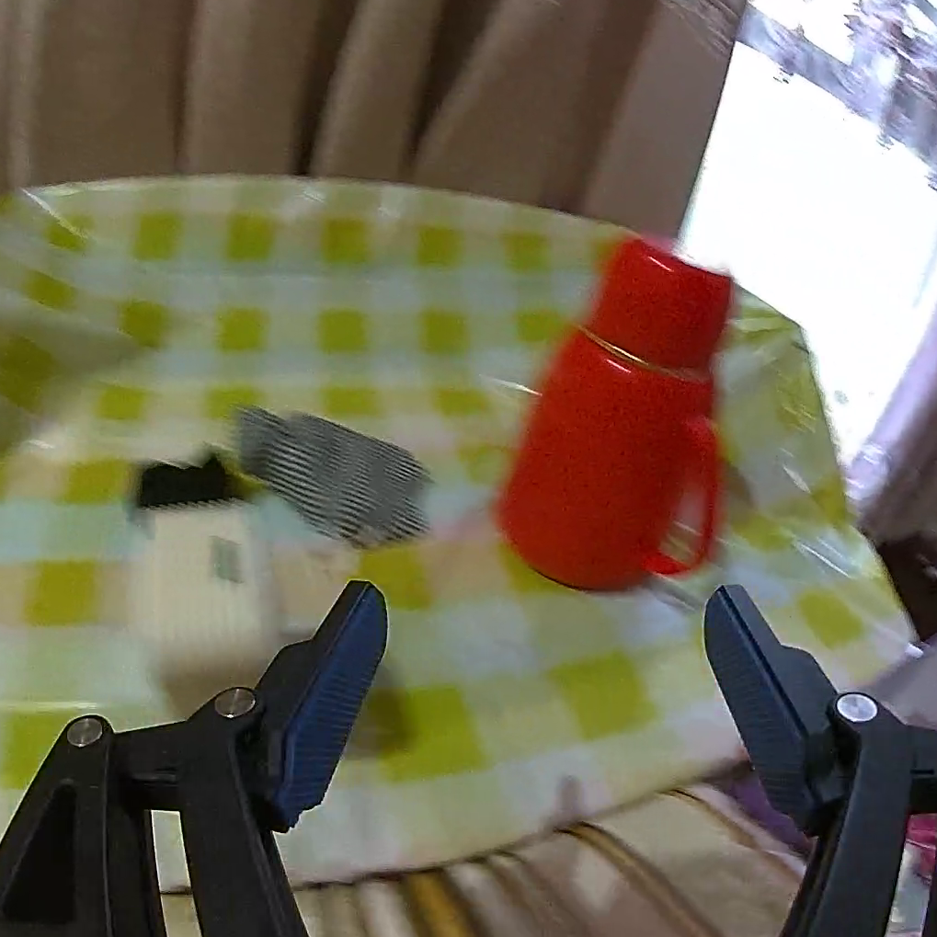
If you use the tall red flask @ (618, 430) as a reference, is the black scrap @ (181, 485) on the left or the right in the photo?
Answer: left
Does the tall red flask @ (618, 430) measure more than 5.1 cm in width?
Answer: yes
